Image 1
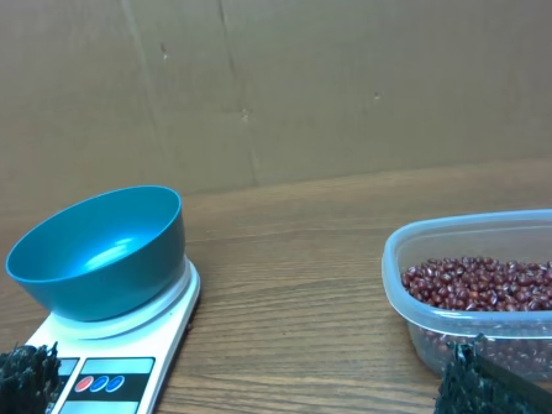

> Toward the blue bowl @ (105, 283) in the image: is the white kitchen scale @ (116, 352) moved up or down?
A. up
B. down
A
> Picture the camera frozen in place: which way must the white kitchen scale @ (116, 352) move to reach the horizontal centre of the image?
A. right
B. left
A
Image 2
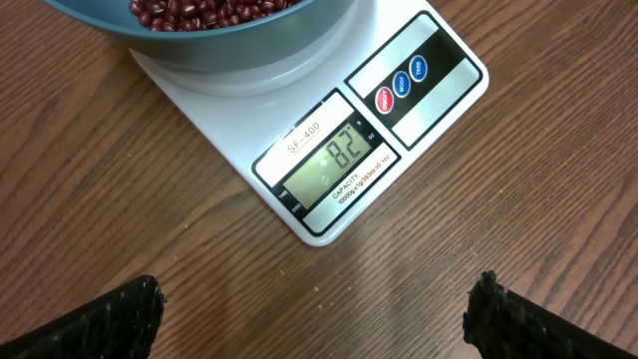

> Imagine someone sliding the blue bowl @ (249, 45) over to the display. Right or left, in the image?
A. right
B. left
A
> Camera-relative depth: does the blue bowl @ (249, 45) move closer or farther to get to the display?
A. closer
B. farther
B
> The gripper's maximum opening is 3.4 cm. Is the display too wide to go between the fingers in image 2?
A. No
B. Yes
A
